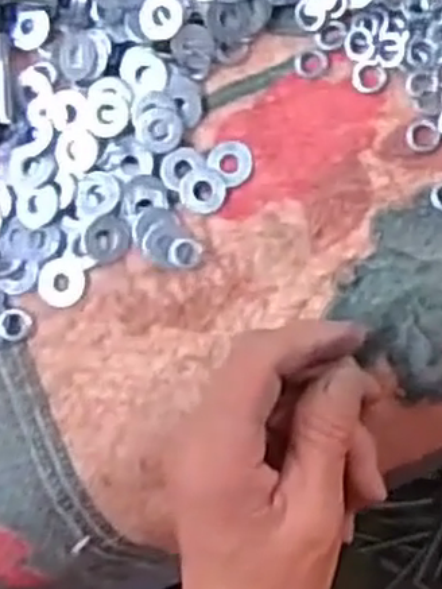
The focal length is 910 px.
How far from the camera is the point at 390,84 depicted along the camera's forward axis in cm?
35.4

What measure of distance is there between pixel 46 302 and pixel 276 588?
0.481ft

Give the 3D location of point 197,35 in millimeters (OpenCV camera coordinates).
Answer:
(-9, -105, 367)

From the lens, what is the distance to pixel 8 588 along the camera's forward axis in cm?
39.1

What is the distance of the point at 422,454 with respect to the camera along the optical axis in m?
0.399

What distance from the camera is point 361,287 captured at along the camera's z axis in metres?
0.347

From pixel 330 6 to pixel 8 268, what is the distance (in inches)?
6.63

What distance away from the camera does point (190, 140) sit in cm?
37.1

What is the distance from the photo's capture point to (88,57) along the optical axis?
1.245ft

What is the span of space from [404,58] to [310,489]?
171 millimetres

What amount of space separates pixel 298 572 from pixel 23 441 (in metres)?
0.126

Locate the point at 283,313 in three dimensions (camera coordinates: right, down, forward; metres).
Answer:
(0.025, 0.007, 0.354)

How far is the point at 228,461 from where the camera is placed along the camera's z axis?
0.997 feet

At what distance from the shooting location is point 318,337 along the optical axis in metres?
0.319

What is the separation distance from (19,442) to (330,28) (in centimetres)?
20.6

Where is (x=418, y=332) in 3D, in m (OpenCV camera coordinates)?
(0.076, 0.014, 0.342)

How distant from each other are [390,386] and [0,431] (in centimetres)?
15.4

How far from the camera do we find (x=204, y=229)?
365mm
